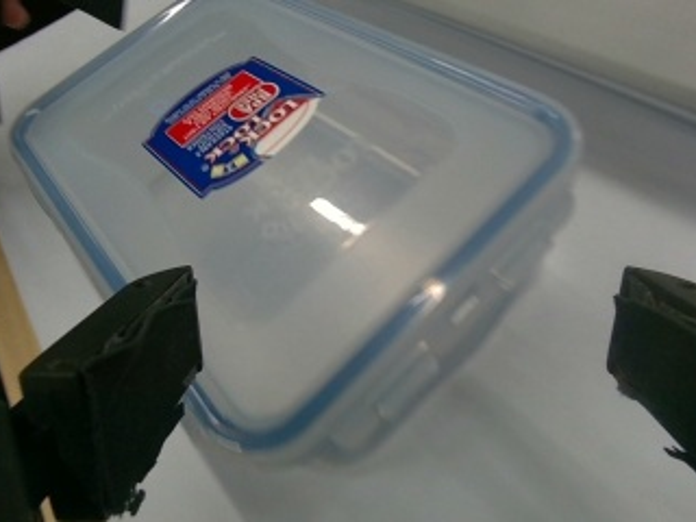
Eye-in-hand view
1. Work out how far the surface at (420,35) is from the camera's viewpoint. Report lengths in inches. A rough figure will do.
Around 10 inches.
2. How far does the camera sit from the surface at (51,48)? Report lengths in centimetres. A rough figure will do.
It's 37 centimetres away.
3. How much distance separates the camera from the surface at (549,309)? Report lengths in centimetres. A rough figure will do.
17 centimetres, roughly.
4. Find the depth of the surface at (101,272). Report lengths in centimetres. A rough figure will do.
I'd estimate 14 centimetres.
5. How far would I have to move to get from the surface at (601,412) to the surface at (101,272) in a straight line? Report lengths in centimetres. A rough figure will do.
About 16 centimetres.
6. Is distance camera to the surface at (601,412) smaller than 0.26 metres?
yes
